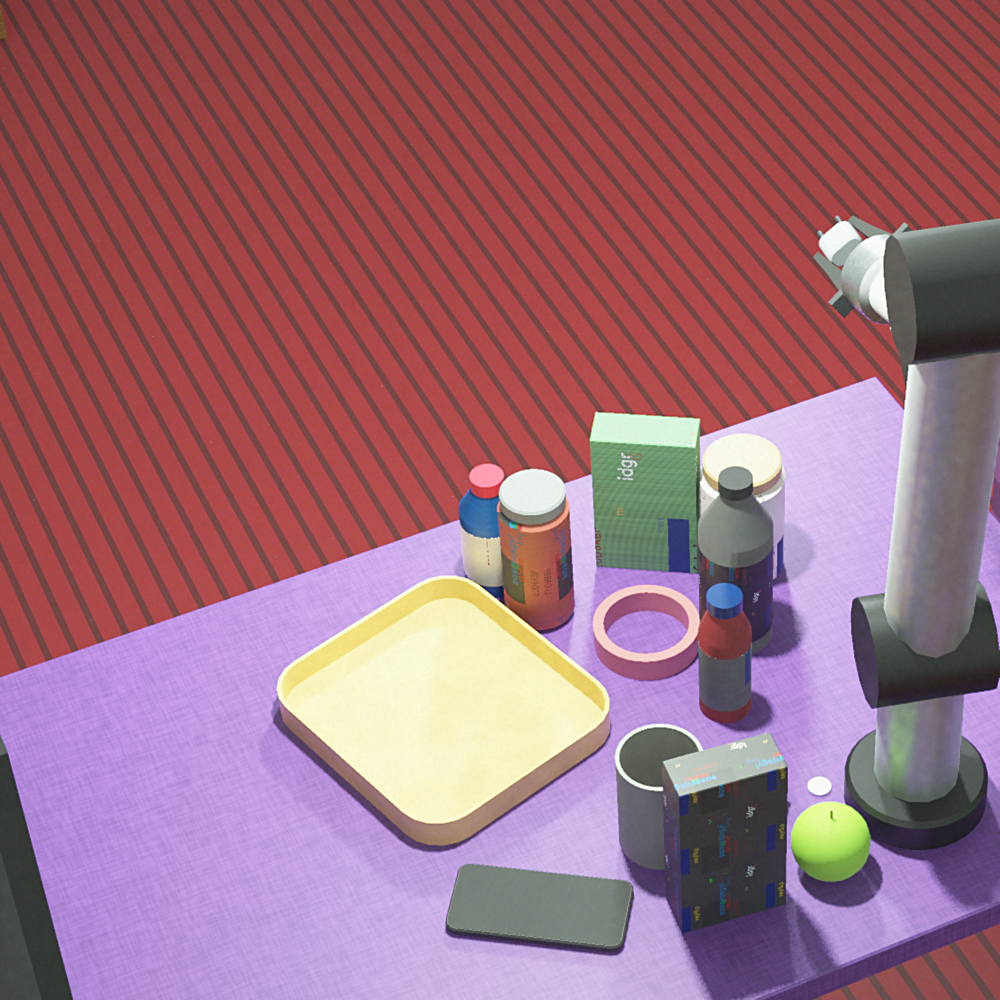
Distance of the coin at (819, 786) relative to the bottle at (738, 550)? In feet, please. Number only.
0.7
Tell me the width of the roll of tape in the real world. In feet, please. Number only.
0.3
What is the distance between the camera and the coin? In feet, please. Number only.
7.8
Give the depth of the plug relative to the camera. In feet, please. Number only.
7.6
